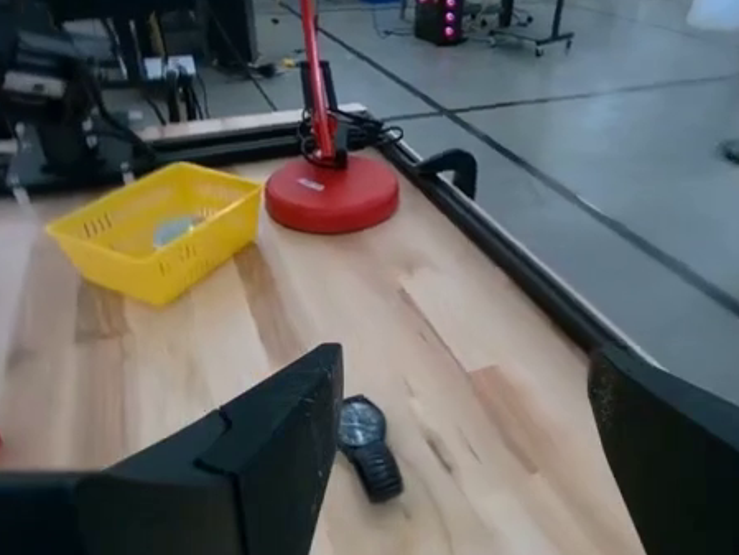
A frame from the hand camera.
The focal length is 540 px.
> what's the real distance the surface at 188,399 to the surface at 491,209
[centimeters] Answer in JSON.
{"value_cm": 214.6}
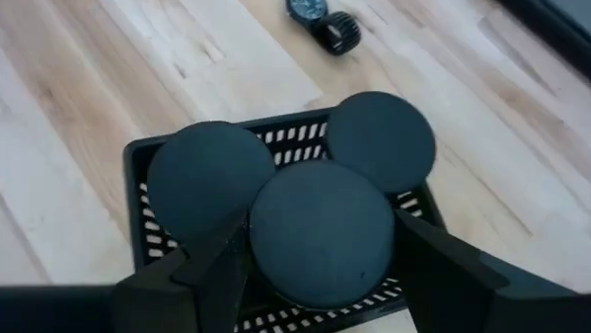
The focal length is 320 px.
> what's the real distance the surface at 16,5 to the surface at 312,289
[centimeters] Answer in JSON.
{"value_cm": 31.0}
